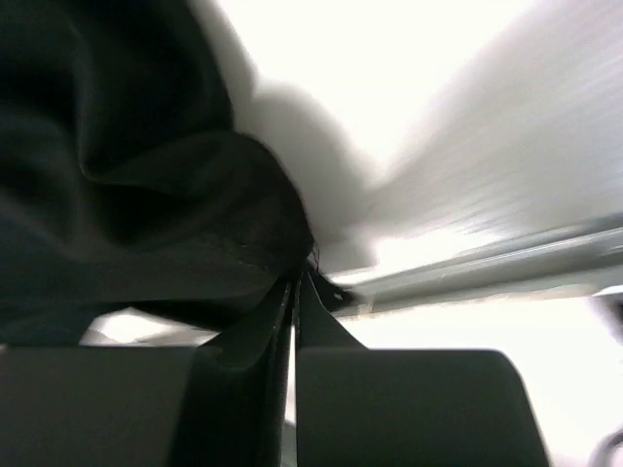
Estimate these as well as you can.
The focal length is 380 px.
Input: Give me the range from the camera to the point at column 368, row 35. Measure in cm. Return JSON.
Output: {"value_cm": 9.7}
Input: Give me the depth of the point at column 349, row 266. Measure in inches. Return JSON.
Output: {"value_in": 7.7}
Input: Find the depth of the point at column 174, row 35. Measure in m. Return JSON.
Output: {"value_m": 0.103}
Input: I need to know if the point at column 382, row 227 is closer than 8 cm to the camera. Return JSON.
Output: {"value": false}
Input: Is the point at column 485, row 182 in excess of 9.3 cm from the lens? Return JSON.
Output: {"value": true}
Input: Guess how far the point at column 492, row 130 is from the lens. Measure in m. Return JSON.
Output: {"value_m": 0.107}
